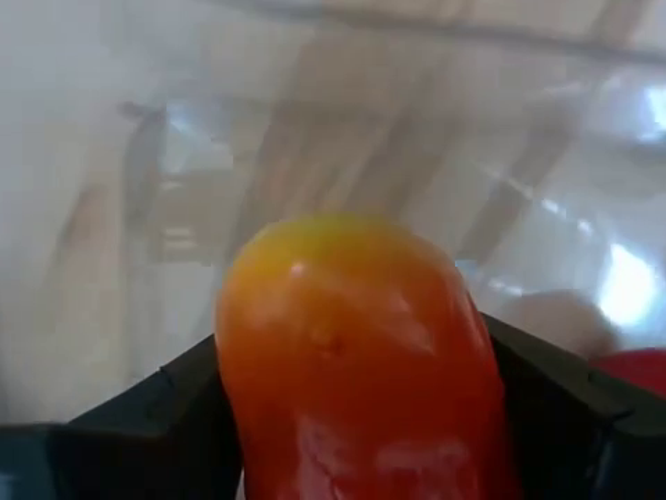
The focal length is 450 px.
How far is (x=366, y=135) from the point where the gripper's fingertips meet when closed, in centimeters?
7.9

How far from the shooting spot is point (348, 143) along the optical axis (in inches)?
6.28

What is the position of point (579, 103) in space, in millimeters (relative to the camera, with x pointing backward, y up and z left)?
(-168, 54, -91)

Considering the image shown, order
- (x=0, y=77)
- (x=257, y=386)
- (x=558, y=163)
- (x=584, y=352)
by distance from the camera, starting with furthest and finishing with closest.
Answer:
(x=584, y=352) > (x=558, y=163) > (x=0, y=77) > (x=257, y=386)

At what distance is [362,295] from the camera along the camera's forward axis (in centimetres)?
7.0

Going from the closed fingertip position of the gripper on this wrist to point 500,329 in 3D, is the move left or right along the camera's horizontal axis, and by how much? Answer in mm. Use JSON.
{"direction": "right", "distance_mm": 26}

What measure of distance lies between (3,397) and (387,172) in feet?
0.56

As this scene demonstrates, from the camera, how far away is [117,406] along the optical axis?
0.06 metres

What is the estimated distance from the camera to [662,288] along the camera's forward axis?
0.637 feet

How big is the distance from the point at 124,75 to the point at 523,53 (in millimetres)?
137

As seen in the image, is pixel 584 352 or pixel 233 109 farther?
pixel 584 352

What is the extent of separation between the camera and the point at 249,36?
146 mm

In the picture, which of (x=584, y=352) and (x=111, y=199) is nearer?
(x=111, y=199)

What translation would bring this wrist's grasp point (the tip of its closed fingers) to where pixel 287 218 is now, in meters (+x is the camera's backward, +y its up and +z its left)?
(-0.054, 0.031, 0.025)

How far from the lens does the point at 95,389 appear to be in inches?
6.78

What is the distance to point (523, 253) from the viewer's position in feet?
0.59

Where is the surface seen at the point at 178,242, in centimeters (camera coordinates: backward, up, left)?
(-16.1, 0.3, 5.6)

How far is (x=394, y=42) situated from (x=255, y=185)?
0.223 feet

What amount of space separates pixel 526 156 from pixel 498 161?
0.01 m

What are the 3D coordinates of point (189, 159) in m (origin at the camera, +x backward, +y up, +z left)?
(-0.154, 0.031, 0.049)

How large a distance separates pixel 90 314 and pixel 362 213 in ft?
0.35

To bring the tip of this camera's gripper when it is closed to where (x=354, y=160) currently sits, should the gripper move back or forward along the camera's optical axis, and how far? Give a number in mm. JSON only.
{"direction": "forward", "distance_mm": 52}

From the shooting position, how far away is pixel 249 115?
0.500 feet

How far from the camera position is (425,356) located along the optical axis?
70 mm

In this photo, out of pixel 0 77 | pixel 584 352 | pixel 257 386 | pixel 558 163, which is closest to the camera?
pixel 257 386

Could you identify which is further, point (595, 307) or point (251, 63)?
point (595, 307)

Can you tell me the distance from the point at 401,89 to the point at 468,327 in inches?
4.18
